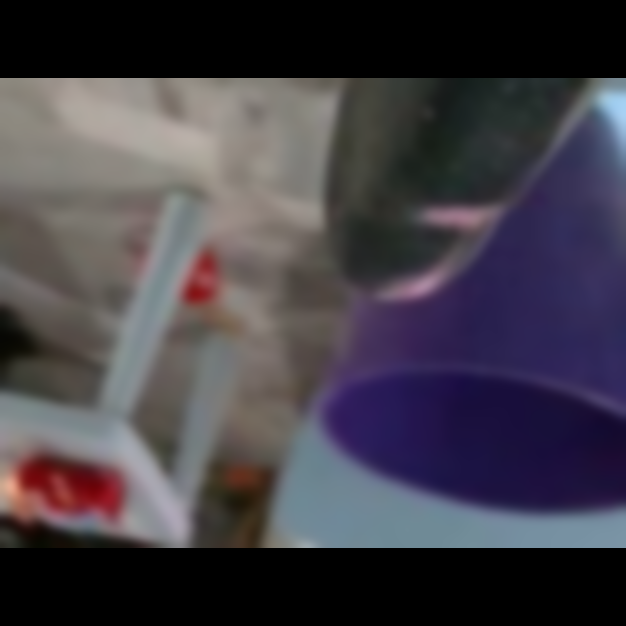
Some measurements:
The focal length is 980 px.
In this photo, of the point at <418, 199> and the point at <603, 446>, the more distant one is the point at <603, 446>.
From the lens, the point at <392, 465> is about 91.3 cm away.
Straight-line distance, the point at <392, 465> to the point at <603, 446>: 18.0 cm.
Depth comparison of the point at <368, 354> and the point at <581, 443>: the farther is the point at <581, 443>.
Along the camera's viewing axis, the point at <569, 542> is 100.3 cm out.
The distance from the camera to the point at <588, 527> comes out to 100.8 cm.
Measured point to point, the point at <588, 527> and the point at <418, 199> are 98.9 cm apart.
